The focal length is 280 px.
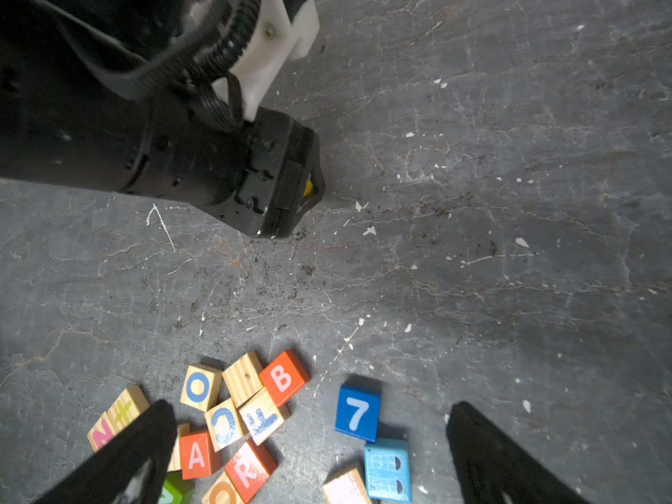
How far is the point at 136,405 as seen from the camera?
250mm

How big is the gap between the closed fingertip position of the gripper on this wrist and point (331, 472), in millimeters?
159

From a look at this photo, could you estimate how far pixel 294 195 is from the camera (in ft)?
0.569

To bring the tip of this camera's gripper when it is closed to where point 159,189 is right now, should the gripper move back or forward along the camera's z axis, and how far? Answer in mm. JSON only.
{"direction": "forward", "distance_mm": 26}

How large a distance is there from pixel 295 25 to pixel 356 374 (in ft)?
0.742

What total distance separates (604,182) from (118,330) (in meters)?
0.452

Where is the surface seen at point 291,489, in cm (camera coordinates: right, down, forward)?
(-3.6, 17.3, 21.7)

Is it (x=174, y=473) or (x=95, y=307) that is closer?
(x=174, y=473)

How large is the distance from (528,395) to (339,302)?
142mm

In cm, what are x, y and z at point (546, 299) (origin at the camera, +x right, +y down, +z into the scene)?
(14.6, 3.1, 20.9)

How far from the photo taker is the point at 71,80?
82 millimetres

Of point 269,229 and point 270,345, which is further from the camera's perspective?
point 270,345

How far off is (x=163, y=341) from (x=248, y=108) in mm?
237

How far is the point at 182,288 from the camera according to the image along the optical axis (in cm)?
28.1

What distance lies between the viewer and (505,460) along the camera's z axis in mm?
71

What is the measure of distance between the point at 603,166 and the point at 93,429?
480mm

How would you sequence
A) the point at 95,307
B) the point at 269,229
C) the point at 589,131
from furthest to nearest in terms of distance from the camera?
the point at 95,307 > the point at 589,131 > the point at 269,229

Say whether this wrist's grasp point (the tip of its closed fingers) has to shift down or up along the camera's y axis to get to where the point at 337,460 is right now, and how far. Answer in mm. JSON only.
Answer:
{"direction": "down", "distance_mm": 97}

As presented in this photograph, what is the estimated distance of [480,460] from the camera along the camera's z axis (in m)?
0.081

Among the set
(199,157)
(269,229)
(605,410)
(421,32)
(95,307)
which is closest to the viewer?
(199,157)

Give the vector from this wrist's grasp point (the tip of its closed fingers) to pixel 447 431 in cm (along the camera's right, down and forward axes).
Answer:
(4.5, 0.7, 0.6)

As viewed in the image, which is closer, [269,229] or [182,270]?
[269,229]

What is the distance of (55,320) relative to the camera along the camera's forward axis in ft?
1.034

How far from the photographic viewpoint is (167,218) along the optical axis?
12.10 inches

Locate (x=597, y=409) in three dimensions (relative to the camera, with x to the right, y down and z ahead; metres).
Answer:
(0.162, 0.092, 0.190)

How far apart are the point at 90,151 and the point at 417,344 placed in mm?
218

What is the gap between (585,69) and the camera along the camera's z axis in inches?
9.32
